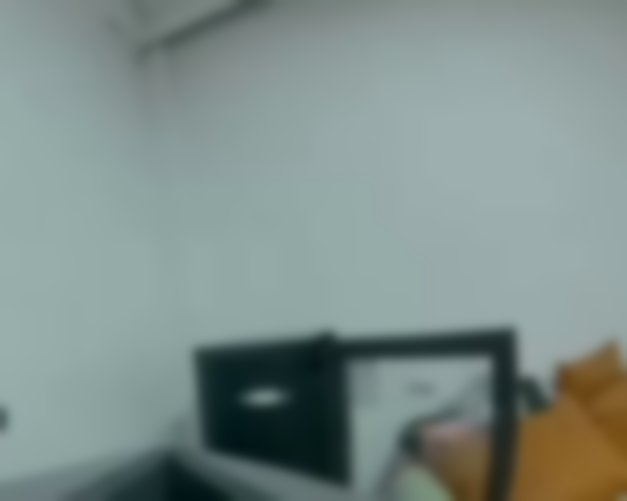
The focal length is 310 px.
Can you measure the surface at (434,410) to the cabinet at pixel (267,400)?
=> 0.44 metres
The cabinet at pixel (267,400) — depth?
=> 0.80 metres
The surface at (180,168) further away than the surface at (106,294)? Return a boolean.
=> True
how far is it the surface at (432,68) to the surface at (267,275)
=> 1.18 metres
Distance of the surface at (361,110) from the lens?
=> 1.38 metres
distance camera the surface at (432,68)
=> 1.38 metres
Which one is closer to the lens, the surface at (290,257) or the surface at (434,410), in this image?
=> The surface at (434,410)
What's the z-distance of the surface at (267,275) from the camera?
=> 1.29 metres
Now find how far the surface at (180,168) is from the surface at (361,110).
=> 0.87 metres
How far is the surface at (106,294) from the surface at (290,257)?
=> 0.74 metres
